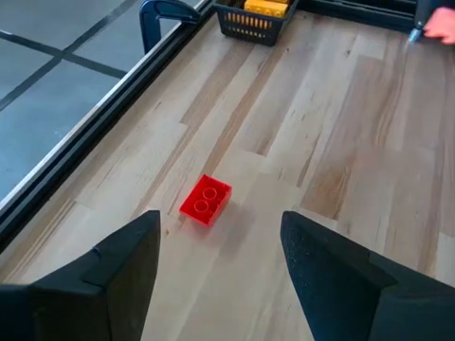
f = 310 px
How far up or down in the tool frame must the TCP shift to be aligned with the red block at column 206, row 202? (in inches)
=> Shift 2.7 inches down.
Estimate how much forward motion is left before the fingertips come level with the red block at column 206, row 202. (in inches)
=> 6.6 inches in the pointing direction.
